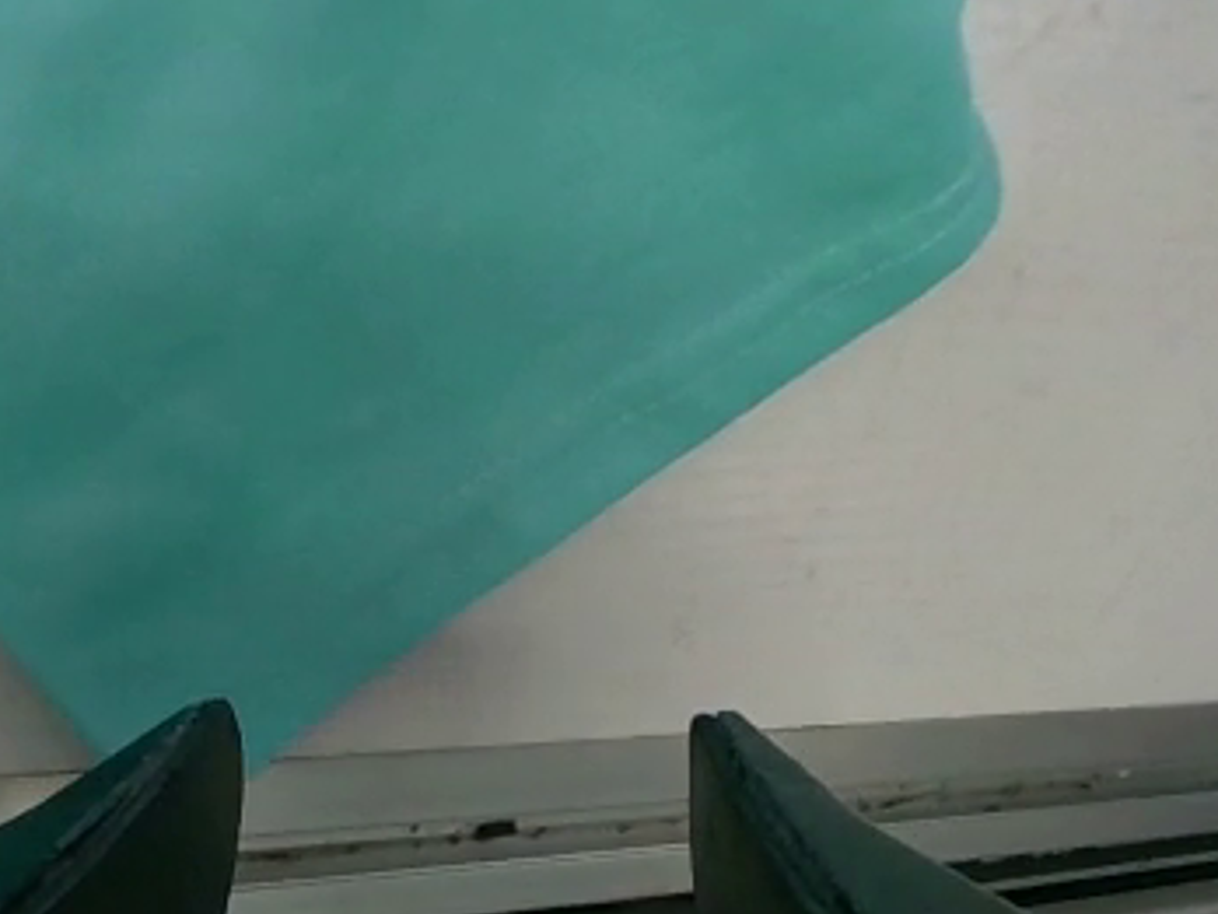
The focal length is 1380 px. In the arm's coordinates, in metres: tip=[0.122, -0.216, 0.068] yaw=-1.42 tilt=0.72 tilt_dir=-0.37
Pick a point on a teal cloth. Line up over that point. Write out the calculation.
Teal cloth: pixel (260, 155)
Going straight down, the gripper lands at: (336, 600)
Offset right in the picture ~ -0.008 m
Offset up in the picture ~ 0.060 m
Picture right, in the arm's axes = (cos(yaw), sin(yaw)) = (cos(-1.42), sin(-1.42)) = (0.150, -0.989)
Picture up, in the arm's axes = (-sin(yaw), cos(yaw)) = (0.989, 0.150)
Move = offset right * picture right + offset up * picture up = -0.008 * (0.150, -0.989) + 0.060 * (0.989, 0.150) = (0.058, 0.017) m
New position = tip + move = (0.122, -0.216) + (0.058, 0.017) = (0.180, -0.199) m
Length of the move = sqrt(0.058**2 + 0.017**2) = 0.060 m
Already lined up (within 0.02 m)? 0.060 >= 0.02, so no
